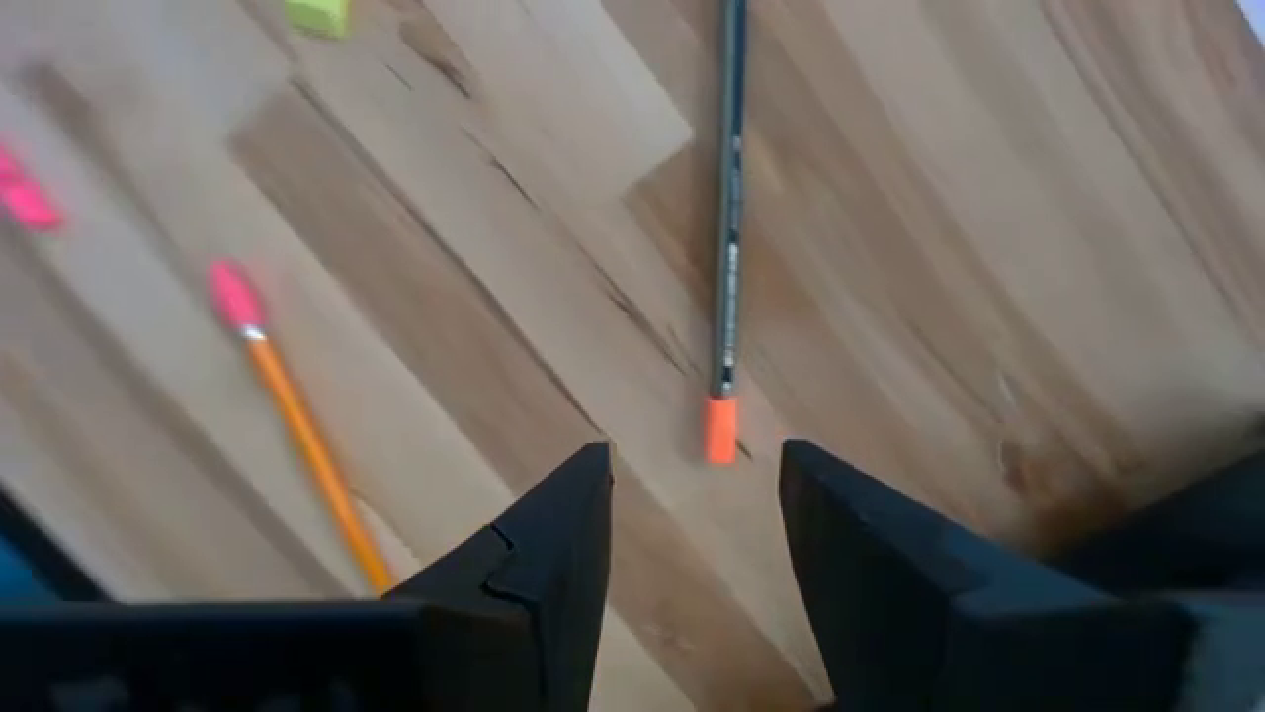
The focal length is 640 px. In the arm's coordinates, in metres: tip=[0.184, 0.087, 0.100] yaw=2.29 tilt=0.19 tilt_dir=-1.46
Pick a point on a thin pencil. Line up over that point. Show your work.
Thin pencil: pixel (722, 398)
Going straight down, the gripper lands at: (730, 332)
Offset right in the picture ≈ -0.002 m
Offset up in the picture ≈ -0.024 m
Picture right, in the arm's axes = (cos(yaw), sin(yaw)) = (cos(2.29), sin(2.29)) = (-0.659, 0.752)
Picture up, in the arm's axes = (-sin(yaw), cos(yaw)) = (-0.752, -0.659)
Move = offset right · picture right + offset up · picture up = -0.002 · (-0.659, 0.752) + (-0.024) · (-0.752, -0.659) = (0.019, 0.014) m
Goal = tip + move = (0.184, 0.087) + (0.019, 0.014) = (0.203, 0.101) m
Length of the move = √(0.019² + 0.014²) = 0.024 m
Lined up already (within 0.02 m)? 0.024 ≥ 0.02, so no
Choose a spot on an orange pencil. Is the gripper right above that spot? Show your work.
Orange pencil: pixel (230, 287)
Going straight down, the gripper lands at: (730, 332)
Offset right in the picture ≈ -0.183 m
Offset up in the picture ≈ 0.011 m
Picture right, in the arm's axes = (cos(yaw), sin(yaw)) = (cos(2.29), sin(2.29)) = (-0.659, 0.752)
Picture up, in the arm's axes = (-sin(yaw), cos(yaw)) = (-0.752, -0.659)
Move = offset right · picture right + offset up · picture up = -0.183 · (-0.659, 0.752) + 0.011 · (-0.752, -0.659) = (0.112, -0.145) m
Goal = tip + move = (0.184, 0.087) + (0.112, -0.145) = (0.296, -0.058) m
Length of the move = √(0.112² + (-0.145)²) = 0.183 m
Lined up (within 0.02 m)? 0.183 ≥ 0.02, so no
